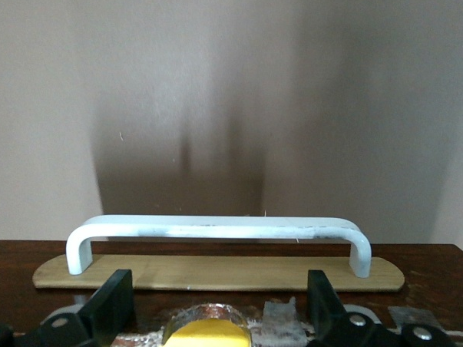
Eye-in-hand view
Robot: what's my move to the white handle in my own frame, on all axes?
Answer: 2.3 inches to the left, 1.3 inches up, 0.4 inches back
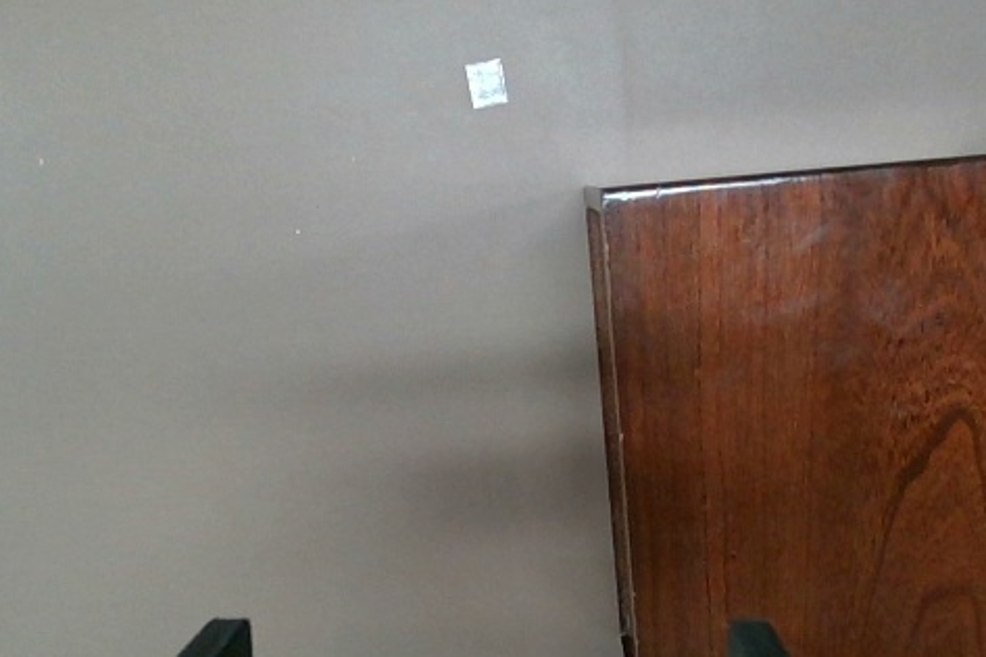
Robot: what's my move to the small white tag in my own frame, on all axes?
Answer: 1.1 inches to the left, 7.7 inches up, 15.8 inches forward
